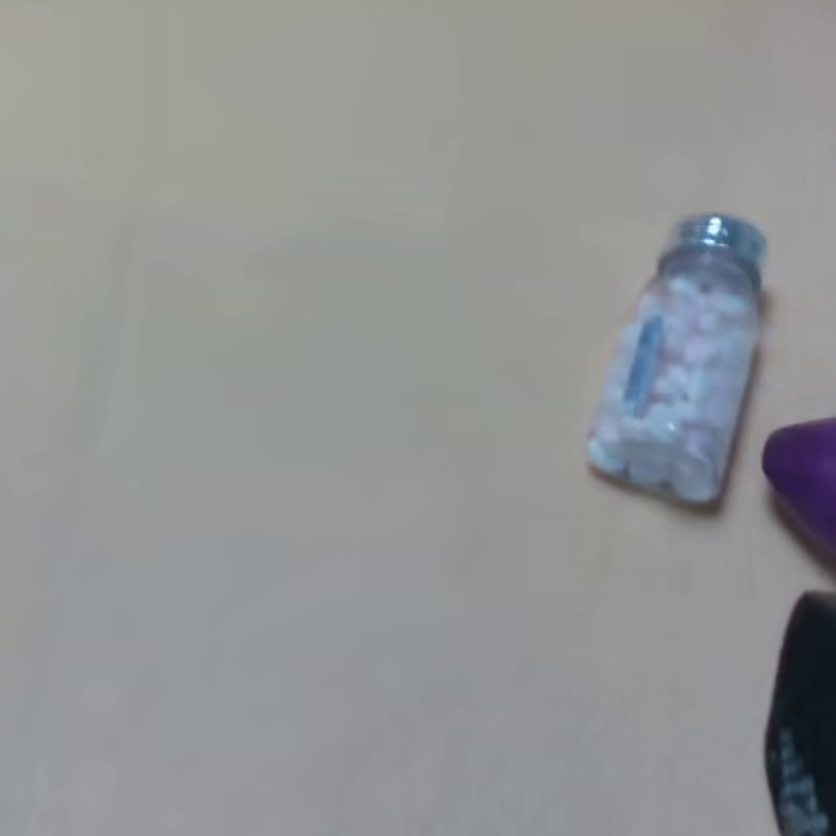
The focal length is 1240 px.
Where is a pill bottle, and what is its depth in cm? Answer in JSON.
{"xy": [681, 359], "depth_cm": 38.5}
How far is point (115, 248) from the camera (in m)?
0.433
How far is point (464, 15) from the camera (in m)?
0.477
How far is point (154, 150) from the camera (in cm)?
45.2
